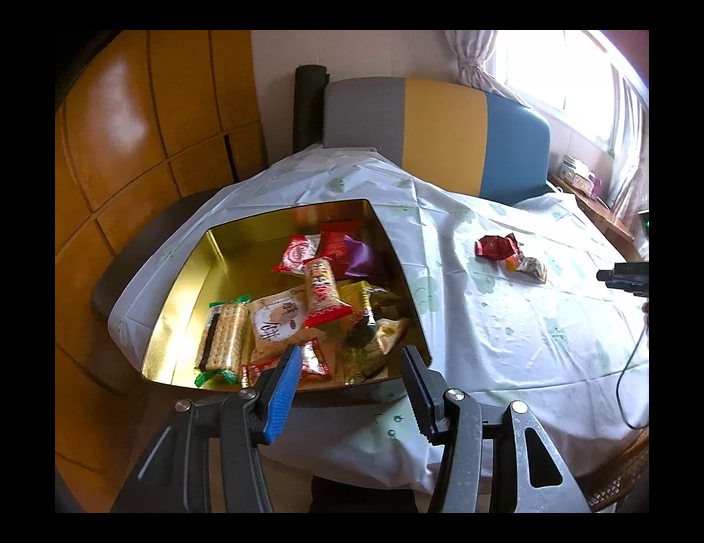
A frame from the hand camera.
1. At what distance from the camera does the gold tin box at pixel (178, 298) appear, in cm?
23.7 centimetres
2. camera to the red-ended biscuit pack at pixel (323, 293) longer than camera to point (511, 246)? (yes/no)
no
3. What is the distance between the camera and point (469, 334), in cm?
22.4 centimetres
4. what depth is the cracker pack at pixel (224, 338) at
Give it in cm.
20.9 centimetres
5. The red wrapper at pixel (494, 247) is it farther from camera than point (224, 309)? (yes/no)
yes
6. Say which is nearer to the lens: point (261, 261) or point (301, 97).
point (261, 261)
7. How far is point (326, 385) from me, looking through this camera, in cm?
18.2 centimetres
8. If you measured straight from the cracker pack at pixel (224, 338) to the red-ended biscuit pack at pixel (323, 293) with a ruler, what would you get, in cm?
11.6 centimetres
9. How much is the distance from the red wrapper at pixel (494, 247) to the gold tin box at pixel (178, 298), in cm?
45.7 centimetres
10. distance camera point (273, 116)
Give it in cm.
106.4 centimetres
